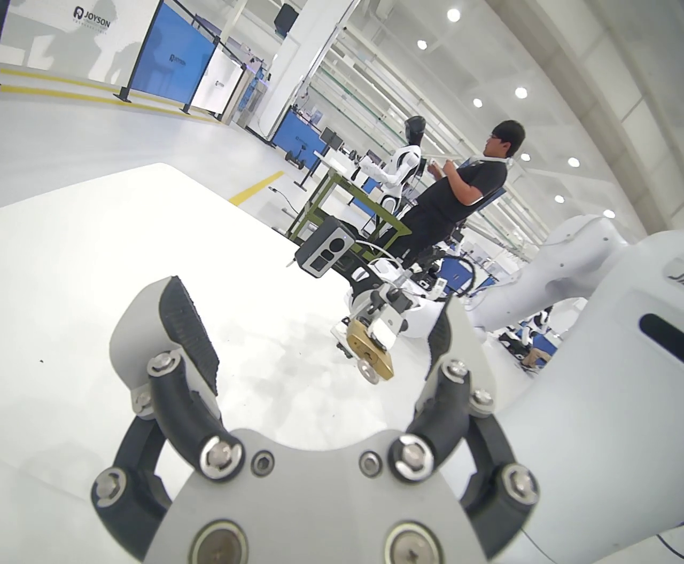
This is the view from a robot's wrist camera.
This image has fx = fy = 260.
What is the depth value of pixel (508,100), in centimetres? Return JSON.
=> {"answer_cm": 399.5}
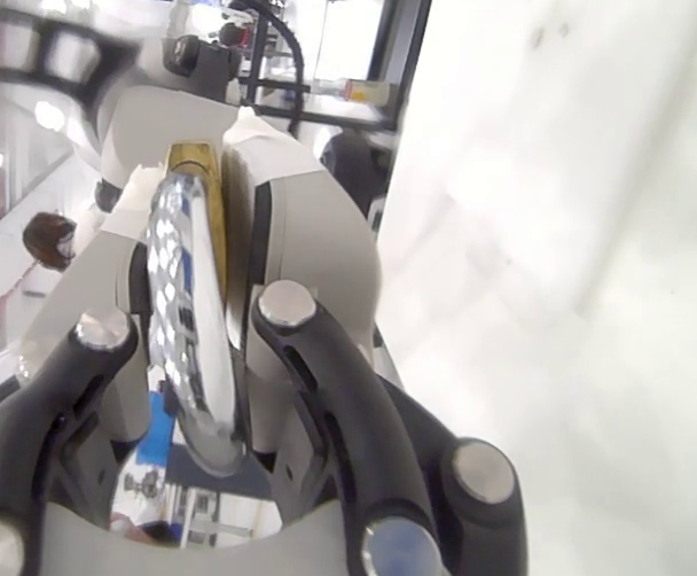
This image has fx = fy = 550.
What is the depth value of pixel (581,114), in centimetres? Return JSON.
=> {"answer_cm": 28.2}
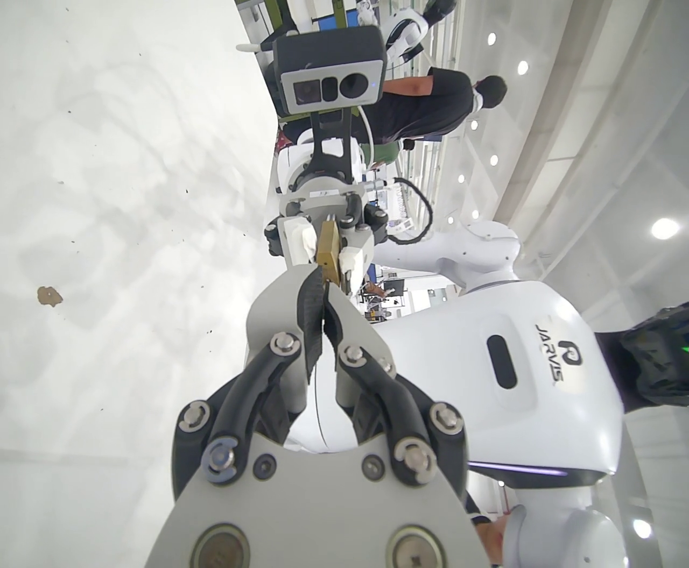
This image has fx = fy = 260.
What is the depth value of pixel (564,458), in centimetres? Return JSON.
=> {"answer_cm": 27.6}
